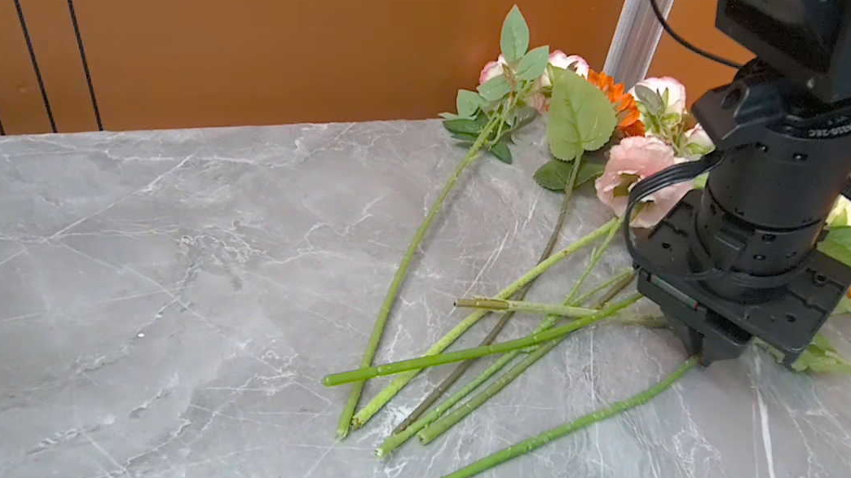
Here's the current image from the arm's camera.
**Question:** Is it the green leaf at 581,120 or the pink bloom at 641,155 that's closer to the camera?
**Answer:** The pink bloom sits closer.

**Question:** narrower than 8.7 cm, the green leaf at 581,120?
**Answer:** yes

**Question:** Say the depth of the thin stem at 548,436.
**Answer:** 31.0 cm or so.

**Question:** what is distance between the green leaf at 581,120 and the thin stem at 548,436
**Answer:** That's roughly 35.4 cm.

